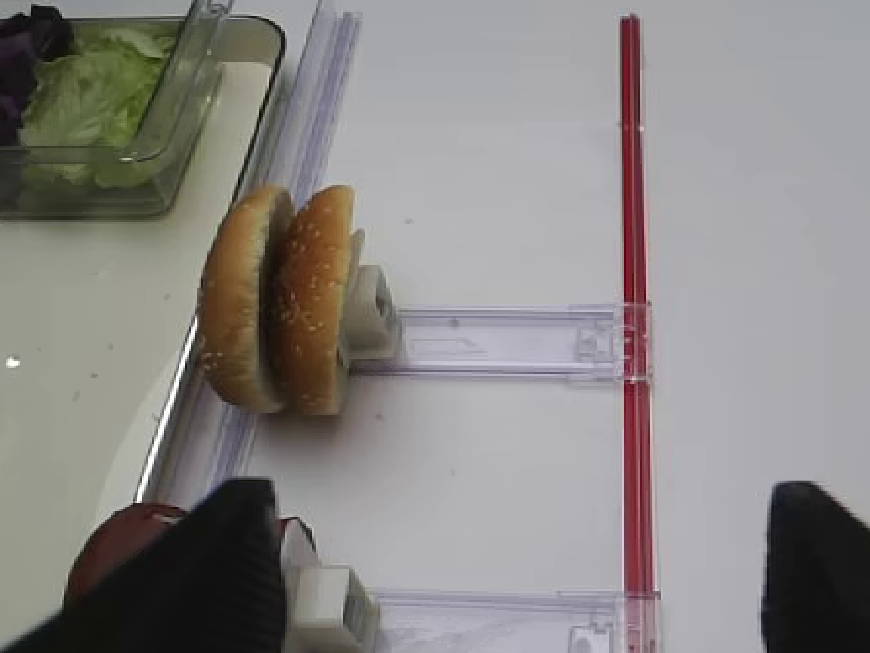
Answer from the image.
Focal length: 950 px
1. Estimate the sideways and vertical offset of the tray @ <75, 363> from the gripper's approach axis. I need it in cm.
The in-plane displacement from the gripper axis to the tray @ <75, 363> amounts to 19.3 cm to the left and 10.8 cm down.
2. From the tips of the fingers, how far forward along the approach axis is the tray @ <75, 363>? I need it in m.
The fingertips would draw level with the tray @ <75, 363> after a forward move of 0.277 m.
